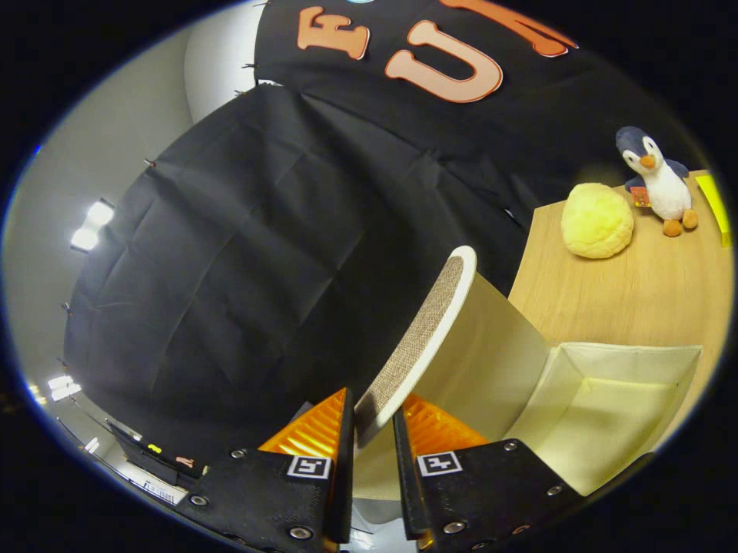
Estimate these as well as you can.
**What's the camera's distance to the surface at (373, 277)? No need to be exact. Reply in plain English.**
The camera is 904 mm from the surface at (373, 277).

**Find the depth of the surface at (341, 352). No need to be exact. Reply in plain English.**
The surface at (341, 352) sits about 854 mm away.

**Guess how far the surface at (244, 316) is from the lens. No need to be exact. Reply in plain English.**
The surface at (244, 316) sits about 754 mm away.

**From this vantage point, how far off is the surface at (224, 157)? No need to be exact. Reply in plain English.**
Maybe 739 mm.

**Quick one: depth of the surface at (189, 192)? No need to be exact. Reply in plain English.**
I'd say 695 mm.

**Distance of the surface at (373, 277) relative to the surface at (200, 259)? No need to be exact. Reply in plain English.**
Around 617 mm, point to point.

